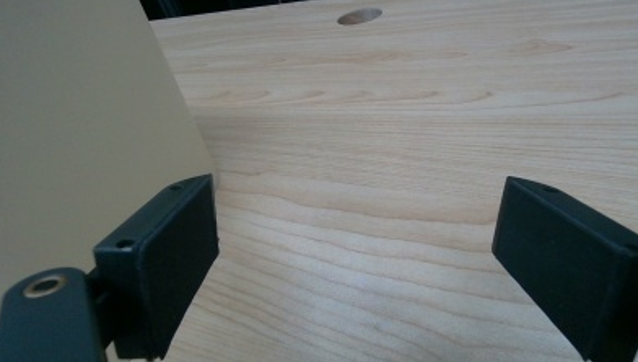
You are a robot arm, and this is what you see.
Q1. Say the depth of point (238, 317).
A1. 14.4 cm

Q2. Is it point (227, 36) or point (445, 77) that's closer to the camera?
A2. point (445, 77)

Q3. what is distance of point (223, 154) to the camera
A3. 23.8 cm

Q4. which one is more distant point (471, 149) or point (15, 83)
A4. point (471, 149)

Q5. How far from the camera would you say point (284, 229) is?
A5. 17.4 cm

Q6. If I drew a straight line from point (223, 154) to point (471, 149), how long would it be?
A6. 15.4 cm

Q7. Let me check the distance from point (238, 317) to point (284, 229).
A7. 4.7 cm

